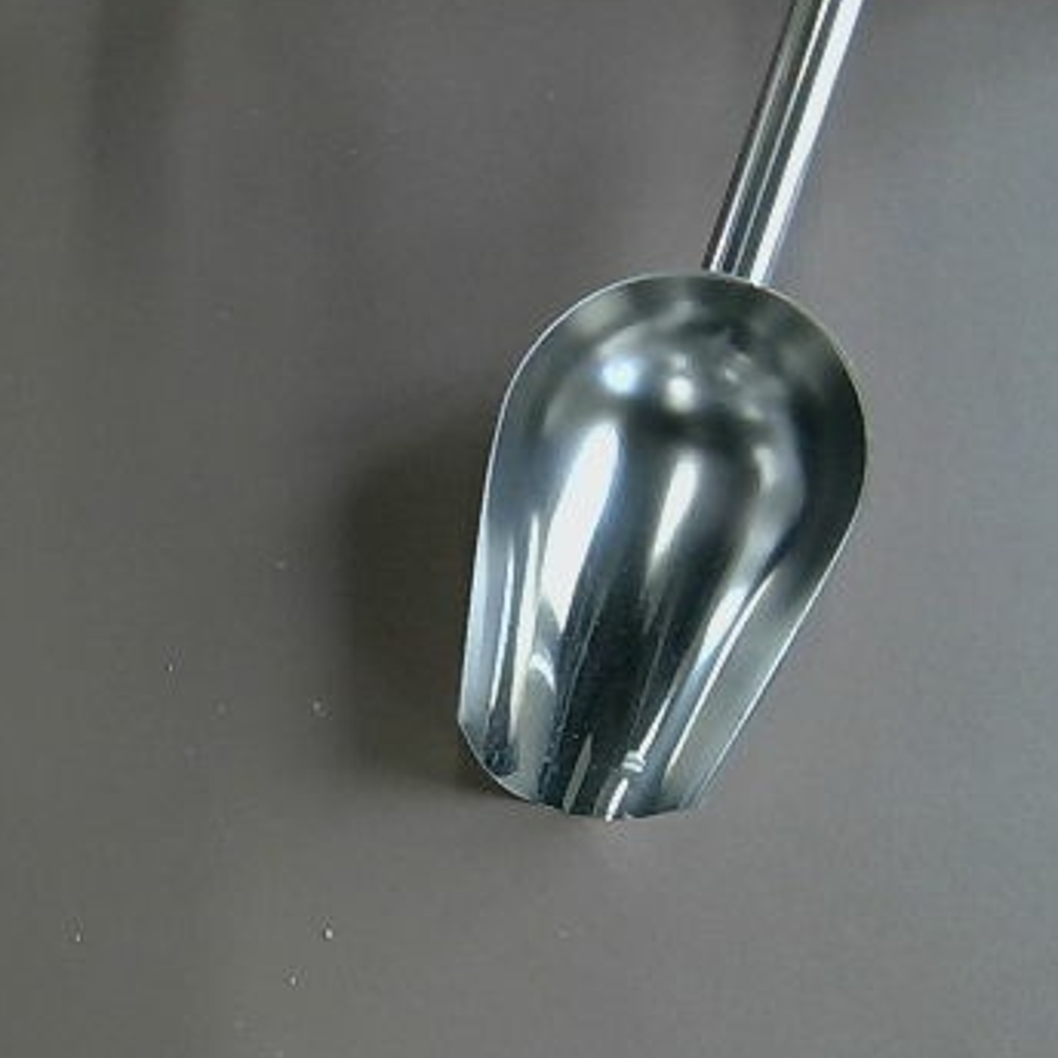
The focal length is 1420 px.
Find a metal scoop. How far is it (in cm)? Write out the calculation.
Pixel: (678, 459)
Edges: (538, 341), (860, 412)
Size in the image = sqrt((860 - 538)**2 + (412 - 341)**2) = 330 px
Real size ~ 8.4 cm
Depth = focal length * real size / size in the image = 1420 * 8.4 / 330 = 36.1 cm
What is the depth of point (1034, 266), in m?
0.42
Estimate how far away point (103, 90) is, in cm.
43.3
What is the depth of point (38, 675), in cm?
40.8
